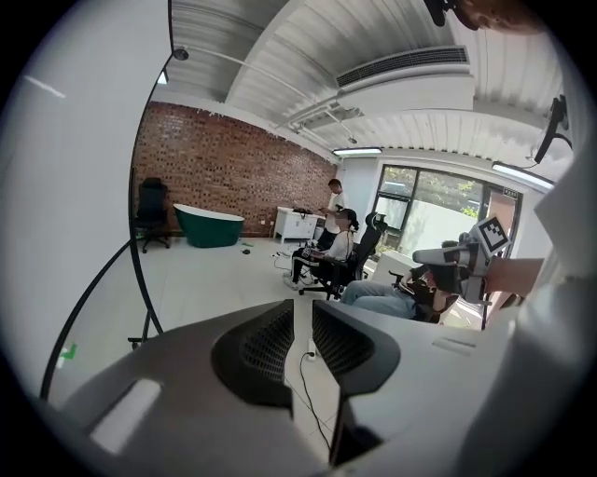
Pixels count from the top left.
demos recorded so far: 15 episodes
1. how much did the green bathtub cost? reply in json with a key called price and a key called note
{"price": null, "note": "can't tell the price from a photo"}
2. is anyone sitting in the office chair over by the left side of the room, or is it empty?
that chair is empty.
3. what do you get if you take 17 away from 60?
60 minus 17 is 43.
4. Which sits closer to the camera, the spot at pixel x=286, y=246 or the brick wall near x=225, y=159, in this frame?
brick wall near x=225, y=159
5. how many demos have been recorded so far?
15 episodes
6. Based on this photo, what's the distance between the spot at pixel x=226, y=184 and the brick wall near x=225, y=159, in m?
0.48
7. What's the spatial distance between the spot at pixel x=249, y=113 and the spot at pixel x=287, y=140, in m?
1.01
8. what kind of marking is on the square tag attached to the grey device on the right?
it has a black and white blocky pattern, like a fiducial marker.
